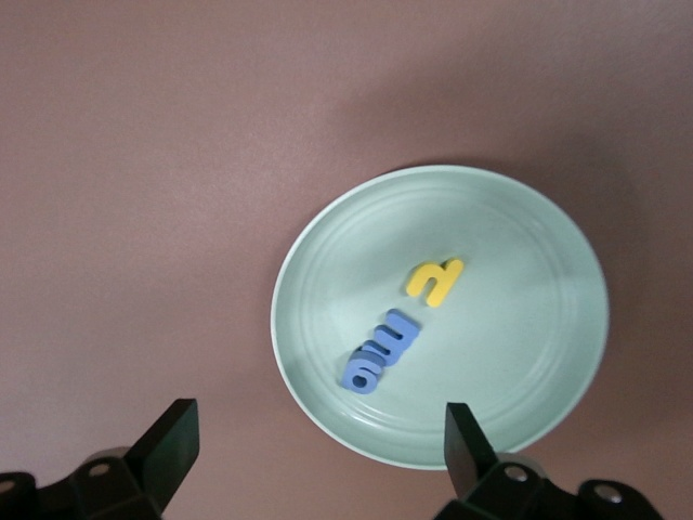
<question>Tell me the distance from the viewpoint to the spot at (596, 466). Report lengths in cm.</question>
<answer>30.0 cm</answer>
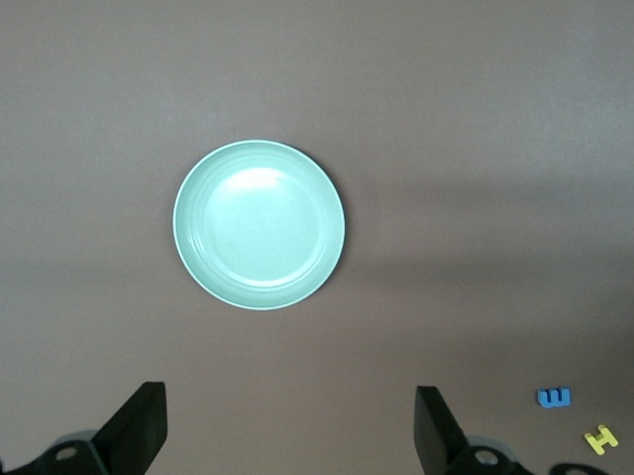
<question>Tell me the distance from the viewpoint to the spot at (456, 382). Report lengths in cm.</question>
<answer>54.3 cm</answer>
